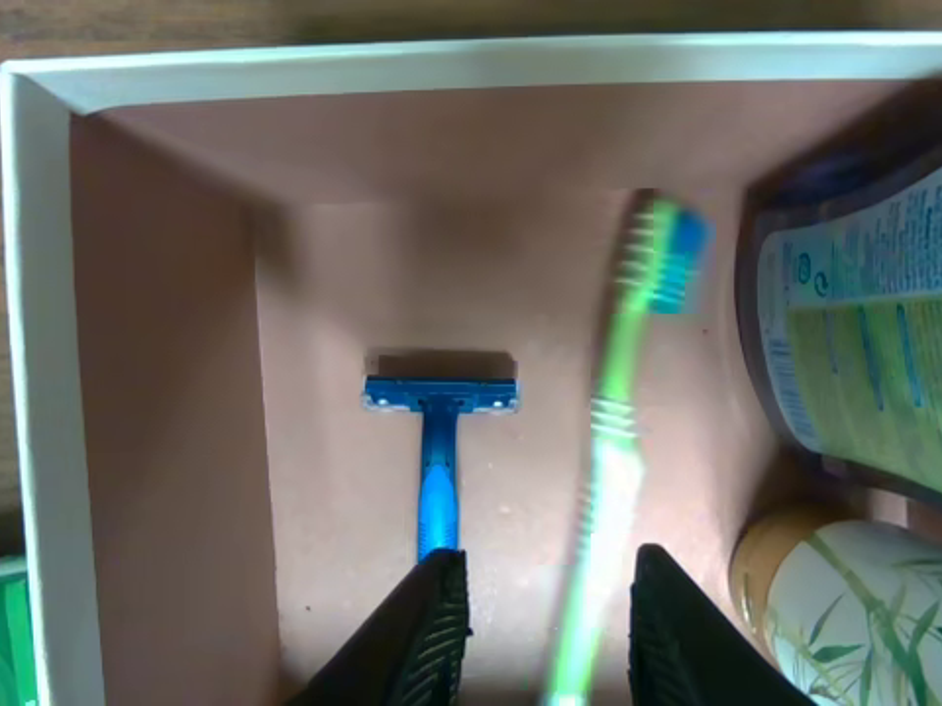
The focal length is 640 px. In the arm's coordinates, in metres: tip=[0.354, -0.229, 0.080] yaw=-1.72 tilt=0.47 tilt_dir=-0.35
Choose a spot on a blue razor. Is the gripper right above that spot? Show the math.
Blue razor: pixel (442, 399)
Where the gripper would land: (497, 473)
Error right in the image ≈ -0.015 m
Error up in the image ≈ 0.022 m
Image right, in the arm's axes = (cos(yaw), sin(yaw)) = (cos(-1.72), sin(-1.72)) = (-0.149, -0.989)
Image up, in the arm's axes = (-sin(yaw), cos(yaw)) = (0.989, -0.149)
Move = error right × image right + error up × image up = -0.015 × (-0.149, -0.989) + 0.022 × (0.989, -0.149) = (0.024, 0.012) m
Goal = tip + move = (0.354, -0.229) + (0.024, 0.012) = (0.378, -0.217) m
Length of the move = √(0.024² + 0.012²) = 0.027 m
Lined up (within 0.02 m)? 0.027 ≥ 0.02, so no
